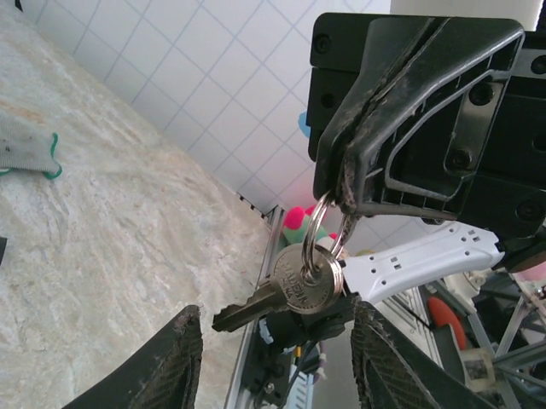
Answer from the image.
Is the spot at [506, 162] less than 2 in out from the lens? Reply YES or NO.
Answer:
NO
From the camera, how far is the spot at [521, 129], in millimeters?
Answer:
114 mm
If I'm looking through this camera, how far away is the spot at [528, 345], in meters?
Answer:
2.872 m
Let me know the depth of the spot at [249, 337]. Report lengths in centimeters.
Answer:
46.1 cm
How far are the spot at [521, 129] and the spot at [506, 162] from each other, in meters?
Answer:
0.012 m
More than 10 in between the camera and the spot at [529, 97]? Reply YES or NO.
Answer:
NO
